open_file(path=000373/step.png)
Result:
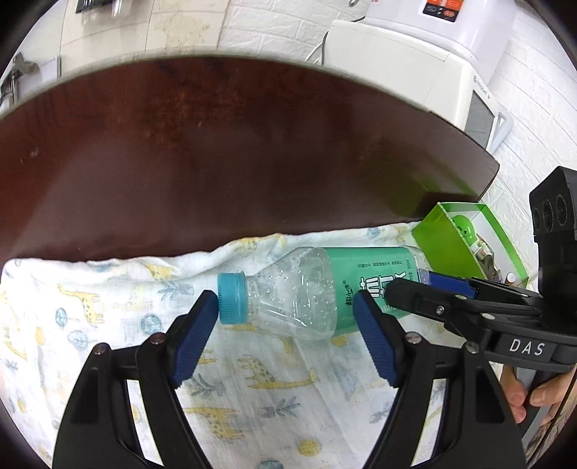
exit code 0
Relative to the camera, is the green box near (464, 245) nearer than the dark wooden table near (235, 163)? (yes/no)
No
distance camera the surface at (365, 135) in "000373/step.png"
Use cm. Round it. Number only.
14
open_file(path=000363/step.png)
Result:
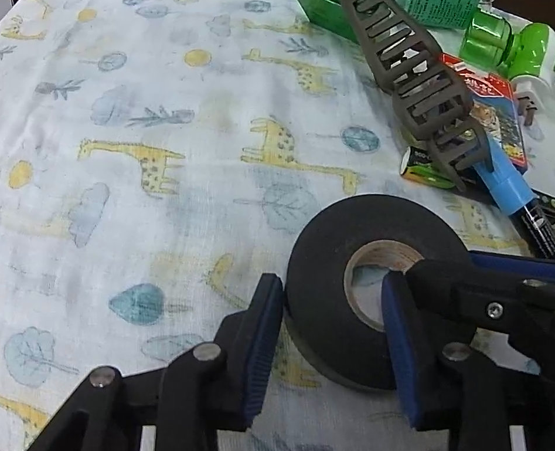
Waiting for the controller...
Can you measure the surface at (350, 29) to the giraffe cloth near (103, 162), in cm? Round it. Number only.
17
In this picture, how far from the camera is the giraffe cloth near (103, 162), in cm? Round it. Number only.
15
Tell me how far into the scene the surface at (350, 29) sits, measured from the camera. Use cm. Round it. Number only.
20
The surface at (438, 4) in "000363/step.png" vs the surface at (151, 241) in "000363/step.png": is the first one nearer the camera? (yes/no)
No
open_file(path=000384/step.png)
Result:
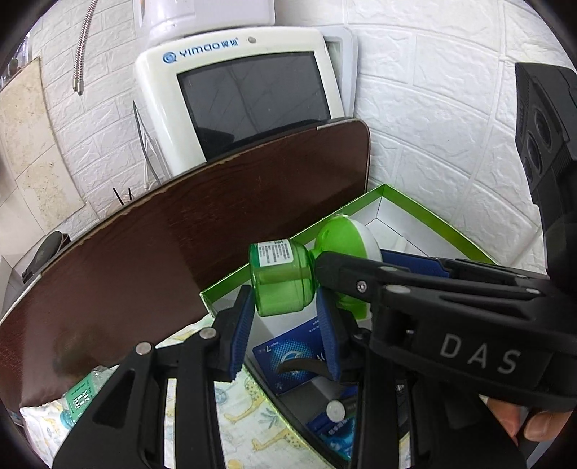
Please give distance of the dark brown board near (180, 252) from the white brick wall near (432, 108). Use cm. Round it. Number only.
29
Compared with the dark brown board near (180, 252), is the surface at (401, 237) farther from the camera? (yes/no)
Yes
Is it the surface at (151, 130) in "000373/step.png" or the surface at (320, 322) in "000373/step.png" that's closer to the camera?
surface at (151, 130) in "000373/step.png"
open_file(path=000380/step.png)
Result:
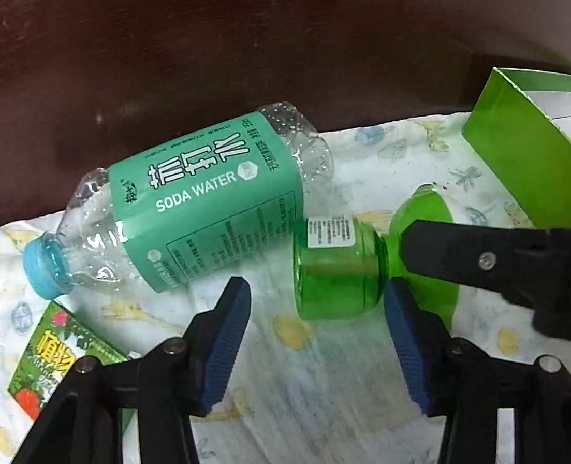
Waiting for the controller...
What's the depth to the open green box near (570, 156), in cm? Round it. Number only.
13
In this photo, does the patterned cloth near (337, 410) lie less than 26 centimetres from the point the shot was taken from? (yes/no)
Yes
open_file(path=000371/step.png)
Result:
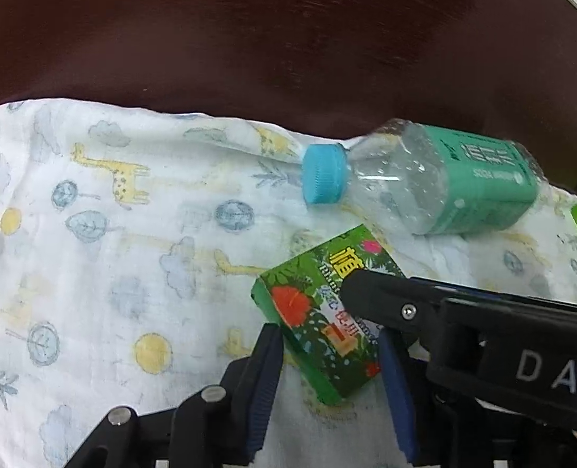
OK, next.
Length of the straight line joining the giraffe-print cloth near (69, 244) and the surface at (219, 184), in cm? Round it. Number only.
9
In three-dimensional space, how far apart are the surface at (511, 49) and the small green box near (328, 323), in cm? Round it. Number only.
18
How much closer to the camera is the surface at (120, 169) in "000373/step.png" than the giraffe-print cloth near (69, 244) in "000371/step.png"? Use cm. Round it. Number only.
4
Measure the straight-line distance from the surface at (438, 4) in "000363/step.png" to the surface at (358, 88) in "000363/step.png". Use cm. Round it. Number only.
11
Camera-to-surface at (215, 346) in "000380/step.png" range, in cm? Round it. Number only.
9
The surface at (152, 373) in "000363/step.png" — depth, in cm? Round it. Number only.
8
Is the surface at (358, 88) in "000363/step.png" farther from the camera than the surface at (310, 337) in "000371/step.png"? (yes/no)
Yes
